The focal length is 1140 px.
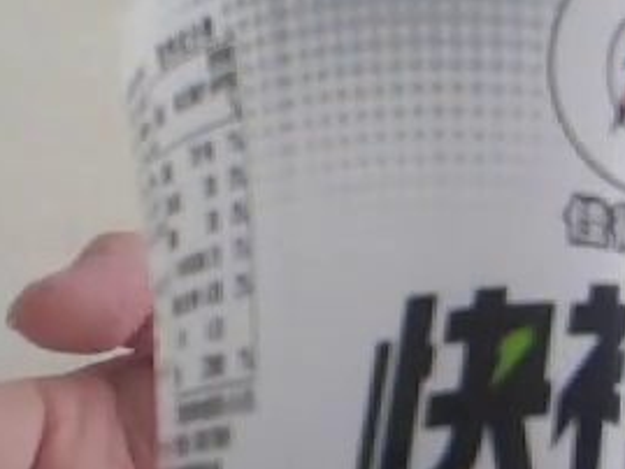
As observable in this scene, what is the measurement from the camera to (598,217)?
9.4 centimetres

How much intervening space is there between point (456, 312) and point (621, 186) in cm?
1.9

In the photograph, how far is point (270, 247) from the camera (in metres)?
0.096

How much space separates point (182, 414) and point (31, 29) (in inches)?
11.97

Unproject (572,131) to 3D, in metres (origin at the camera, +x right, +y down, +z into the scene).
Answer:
(0.022, -0.009, 0.095)

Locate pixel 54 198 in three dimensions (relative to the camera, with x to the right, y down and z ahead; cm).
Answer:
(-7.8, -1.1, 36.2)

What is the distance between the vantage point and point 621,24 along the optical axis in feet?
0.319

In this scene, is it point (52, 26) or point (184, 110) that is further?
point (52, 26)

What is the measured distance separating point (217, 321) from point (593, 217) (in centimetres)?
3.3

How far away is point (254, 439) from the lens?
0.094m

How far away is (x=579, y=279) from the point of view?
0.305 ft

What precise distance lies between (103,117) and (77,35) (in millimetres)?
31

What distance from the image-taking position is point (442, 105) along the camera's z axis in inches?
3.69

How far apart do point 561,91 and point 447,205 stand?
0.046 feet

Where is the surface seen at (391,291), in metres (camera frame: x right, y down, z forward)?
(0.006, 0.005, 0.092)

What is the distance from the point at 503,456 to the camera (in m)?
0.089

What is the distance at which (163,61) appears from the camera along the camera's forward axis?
0.106 m

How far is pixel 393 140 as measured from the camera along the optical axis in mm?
94

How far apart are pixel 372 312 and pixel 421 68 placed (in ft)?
0.067
